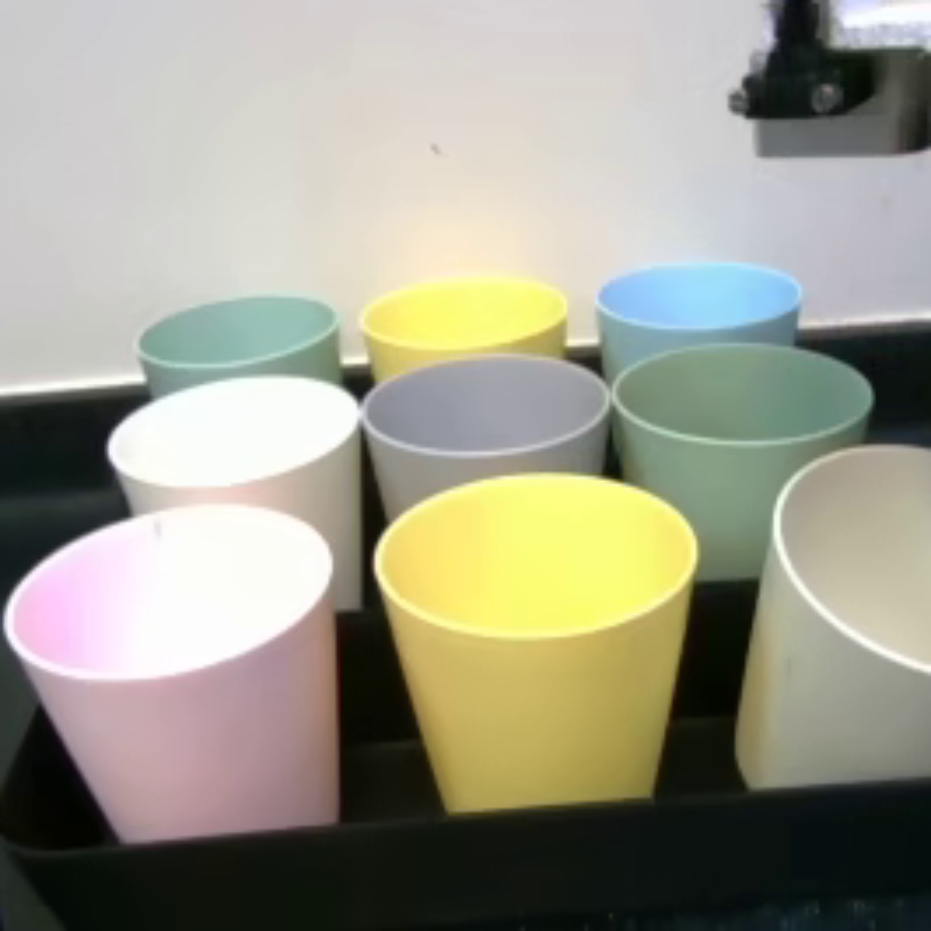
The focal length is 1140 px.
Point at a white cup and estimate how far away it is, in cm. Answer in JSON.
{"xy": [887, 575], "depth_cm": 29.1}
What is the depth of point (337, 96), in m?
0.428
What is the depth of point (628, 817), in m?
0.267
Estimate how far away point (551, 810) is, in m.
0.265
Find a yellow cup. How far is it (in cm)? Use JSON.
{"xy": [537, 561], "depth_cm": 31.2}
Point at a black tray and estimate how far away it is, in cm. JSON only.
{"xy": [701, 845], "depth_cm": 27.4}
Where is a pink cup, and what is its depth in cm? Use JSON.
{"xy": [173, 610], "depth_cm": 30.0}
